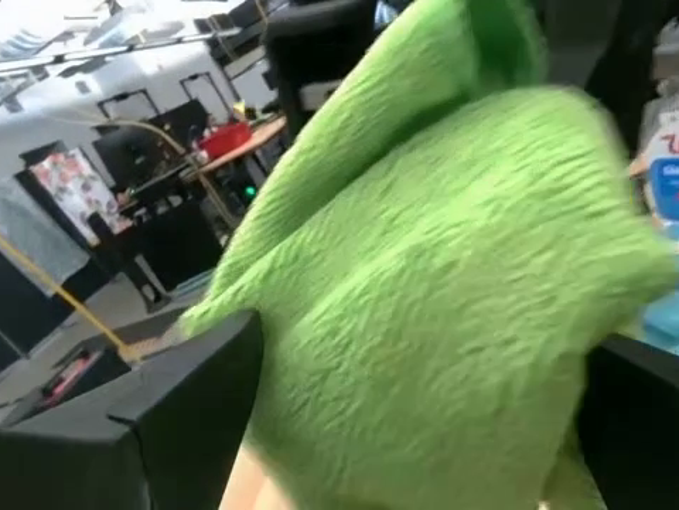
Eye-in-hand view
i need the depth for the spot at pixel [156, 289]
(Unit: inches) about 177.1 in
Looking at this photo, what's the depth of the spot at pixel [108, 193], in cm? about 437.9 cm
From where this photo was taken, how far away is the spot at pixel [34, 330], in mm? about 4295 mm
